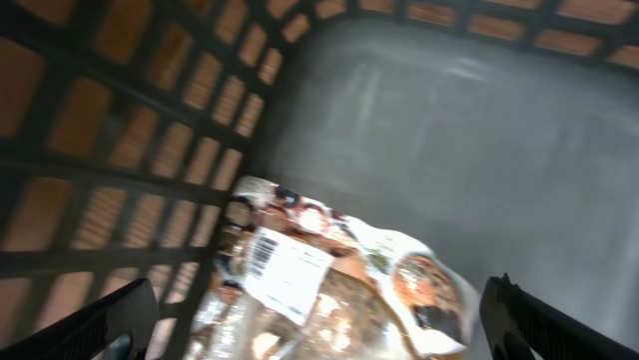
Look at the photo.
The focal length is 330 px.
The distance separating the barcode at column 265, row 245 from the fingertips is 0.10 meters.
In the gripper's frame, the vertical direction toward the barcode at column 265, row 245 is down.
